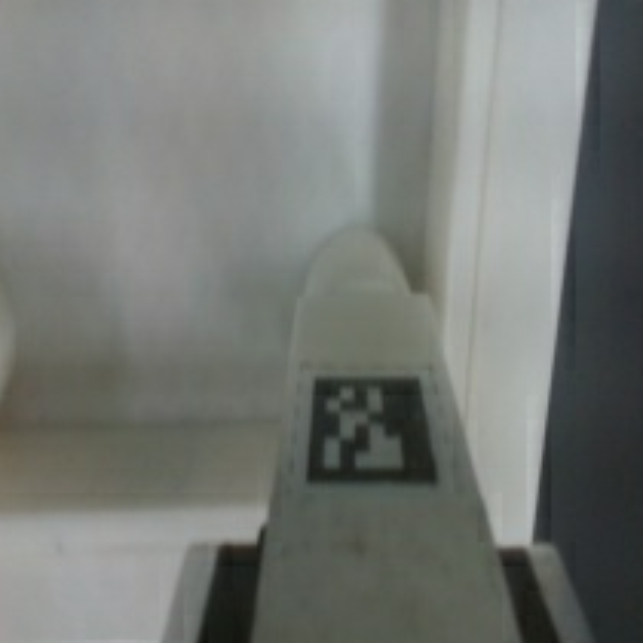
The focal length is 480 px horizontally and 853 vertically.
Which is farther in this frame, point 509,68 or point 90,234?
point 90,234

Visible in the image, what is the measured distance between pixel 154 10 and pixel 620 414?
0.150m

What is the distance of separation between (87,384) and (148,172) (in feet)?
0.125

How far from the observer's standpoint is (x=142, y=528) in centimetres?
11.9

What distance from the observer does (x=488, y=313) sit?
11.0cm

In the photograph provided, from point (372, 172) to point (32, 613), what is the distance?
0.349 ft

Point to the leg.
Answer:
(372, 439)

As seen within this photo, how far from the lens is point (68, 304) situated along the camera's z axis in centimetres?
13.2

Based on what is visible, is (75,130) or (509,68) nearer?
(509,68)

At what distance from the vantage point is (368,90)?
0.411 feet

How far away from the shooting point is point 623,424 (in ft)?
0.494

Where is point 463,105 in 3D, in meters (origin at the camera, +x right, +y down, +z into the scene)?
(0.030, -0.026, 0.102)

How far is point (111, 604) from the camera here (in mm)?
123

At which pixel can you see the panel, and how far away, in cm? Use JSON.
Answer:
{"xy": [172, 225], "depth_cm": 12.9}

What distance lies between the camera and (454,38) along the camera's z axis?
0.356 feet

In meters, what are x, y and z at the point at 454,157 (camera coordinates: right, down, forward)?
(0.029, -0.020, 0.105)

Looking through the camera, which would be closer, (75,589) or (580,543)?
(75,589)

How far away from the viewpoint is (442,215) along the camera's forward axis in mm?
114

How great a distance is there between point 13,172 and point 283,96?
0.232 ft
